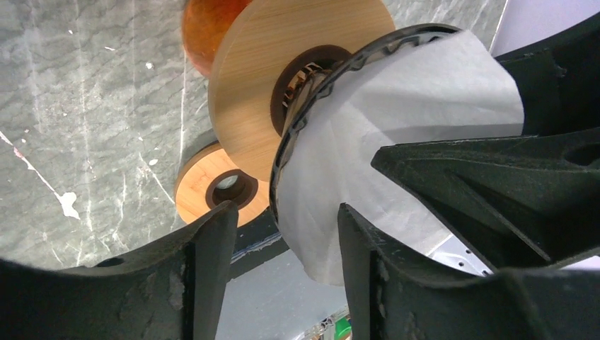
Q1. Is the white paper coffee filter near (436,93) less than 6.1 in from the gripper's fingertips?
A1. Yes.

